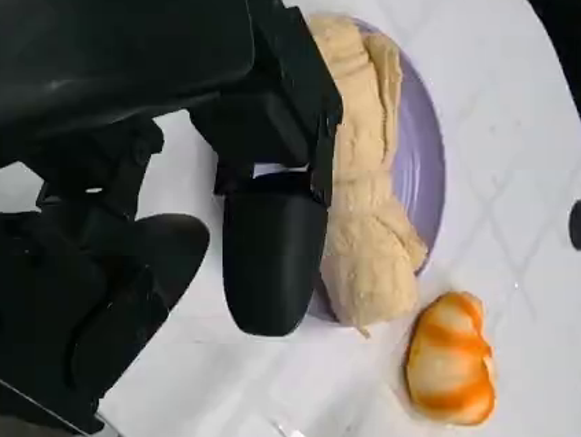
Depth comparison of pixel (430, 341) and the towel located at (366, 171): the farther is pixel (430, 341).
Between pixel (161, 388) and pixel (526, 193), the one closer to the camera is pixel (161, 388).
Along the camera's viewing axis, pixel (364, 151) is 0.307 metres out.
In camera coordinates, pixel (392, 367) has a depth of 0.419 metres.
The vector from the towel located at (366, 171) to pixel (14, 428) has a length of 0.906 metres.
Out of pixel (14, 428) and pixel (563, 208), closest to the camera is pixel (563, 208).
